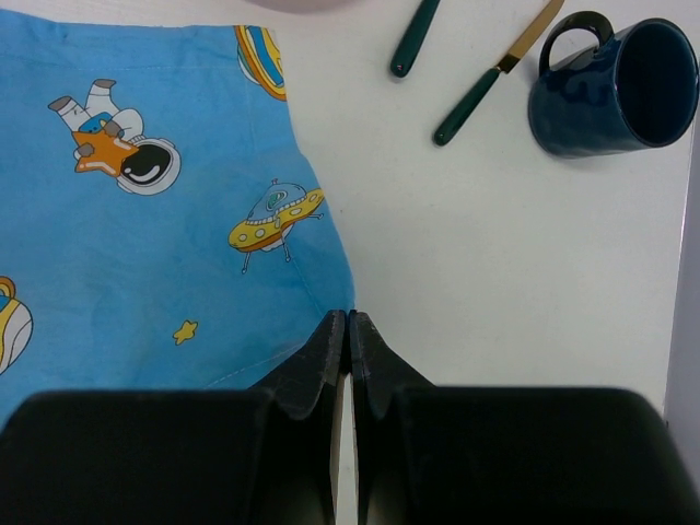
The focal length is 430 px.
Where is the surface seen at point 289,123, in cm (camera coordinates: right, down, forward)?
(-3.8, -9.3, 29.0)

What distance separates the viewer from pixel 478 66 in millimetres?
343

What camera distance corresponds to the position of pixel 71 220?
24.3 centimetres

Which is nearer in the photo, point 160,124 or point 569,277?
point 160,124

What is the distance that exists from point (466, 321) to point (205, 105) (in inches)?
10.02

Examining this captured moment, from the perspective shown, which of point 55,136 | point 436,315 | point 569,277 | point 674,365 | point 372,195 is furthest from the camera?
point 674,365

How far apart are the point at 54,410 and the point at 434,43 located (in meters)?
0.356

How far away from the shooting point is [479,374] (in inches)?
14.40

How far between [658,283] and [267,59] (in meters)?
0.439

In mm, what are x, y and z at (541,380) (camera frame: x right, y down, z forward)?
(180, 109, 392)

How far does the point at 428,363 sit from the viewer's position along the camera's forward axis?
34.6 cm

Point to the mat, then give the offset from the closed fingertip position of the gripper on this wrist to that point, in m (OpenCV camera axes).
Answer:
(165,219), offset (-0.110, -0.046, 0.113)

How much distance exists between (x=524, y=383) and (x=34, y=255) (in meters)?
0.382

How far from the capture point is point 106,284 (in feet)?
0.823

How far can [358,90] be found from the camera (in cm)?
30.8

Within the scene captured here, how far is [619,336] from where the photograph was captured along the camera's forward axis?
0.427 metres

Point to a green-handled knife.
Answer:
(487, 82)

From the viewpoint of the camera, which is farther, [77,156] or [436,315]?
[436,315]

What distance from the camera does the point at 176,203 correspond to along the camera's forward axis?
0.866 feet

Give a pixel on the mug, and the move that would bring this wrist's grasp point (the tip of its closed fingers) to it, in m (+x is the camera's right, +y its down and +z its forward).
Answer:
[613, 89], offset (0.179, -0.136, 0.136)
